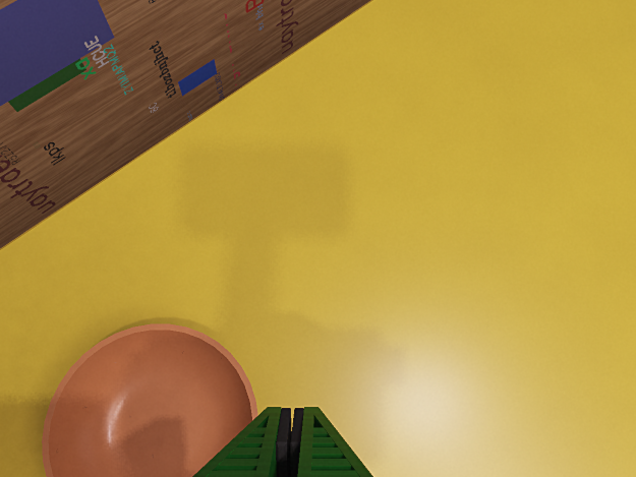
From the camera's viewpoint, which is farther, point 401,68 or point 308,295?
point 401,68

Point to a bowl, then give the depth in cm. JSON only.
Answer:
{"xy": [141, 417], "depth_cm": 30.1}

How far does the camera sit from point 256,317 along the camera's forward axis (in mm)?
324

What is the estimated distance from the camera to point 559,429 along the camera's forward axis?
12.38 inches

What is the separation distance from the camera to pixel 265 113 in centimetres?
36.2

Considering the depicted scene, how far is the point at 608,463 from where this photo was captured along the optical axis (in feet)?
1.02

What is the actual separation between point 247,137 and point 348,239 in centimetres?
9.1

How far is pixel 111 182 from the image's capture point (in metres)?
0.34

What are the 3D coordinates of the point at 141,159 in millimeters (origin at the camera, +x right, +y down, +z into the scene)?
(-107, -48, 348)

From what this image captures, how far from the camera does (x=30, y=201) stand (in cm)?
63.0

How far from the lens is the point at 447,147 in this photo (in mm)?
362

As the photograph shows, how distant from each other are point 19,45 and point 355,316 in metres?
0.35

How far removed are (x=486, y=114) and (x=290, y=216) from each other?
147 mm

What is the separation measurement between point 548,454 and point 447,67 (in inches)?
9.72

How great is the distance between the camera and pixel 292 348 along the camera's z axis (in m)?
0.32

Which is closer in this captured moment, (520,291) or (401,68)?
(520,291)

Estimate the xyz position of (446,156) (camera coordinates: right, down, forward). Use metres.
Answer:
(0.082, -0.053, 0.360)
